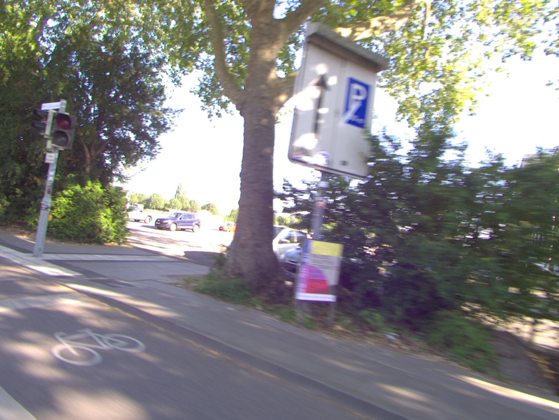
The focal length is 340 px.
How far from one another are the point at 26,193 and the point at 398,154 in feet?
40.9

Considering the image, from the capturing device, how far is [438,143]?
4798 mm

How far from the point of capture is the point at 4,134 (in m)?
11.6

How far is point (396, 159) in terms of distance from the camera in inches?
217

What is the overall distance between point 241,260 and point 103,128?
7983 millimetres

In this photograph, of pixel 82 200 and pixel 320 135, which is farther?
pixel 82 200

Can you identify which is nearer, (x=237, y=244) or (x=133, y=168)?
(x=237, y=244)

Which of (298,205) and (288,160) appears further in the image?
(298,205)

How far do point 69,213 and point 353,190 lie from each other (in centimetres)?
938

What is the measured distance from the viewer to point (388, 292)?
6.02 meters

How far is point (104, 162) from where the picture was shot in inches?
507

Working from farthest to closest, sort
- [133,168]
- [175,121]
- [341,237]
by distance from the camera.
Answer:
[175,121] > [133,168] > [341,237]

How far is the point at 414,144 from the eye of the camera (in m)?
4.97

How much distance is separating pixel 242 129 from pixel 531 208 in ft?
16.2

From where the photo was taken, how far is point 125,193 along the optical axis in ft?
41.9

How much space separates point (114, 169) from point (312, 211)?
9169 millimetres

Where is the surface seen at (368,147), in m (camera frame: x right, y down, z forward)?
(1.45, -0.97, 5.58)

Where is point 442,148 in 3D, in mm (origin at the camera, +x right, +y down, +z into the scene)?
(2352, -844, 4912)

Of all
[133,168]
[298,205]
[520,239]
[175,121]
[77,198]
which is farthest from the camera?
[175,121]

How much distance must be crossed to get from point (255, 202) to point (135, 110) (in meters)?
6.59

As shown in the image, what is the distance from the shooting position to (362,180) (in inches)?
220

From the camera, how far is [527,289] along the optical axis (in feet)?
16.4

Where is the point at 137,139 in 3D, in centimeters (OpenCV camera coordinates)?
(-486, -231, 1209)
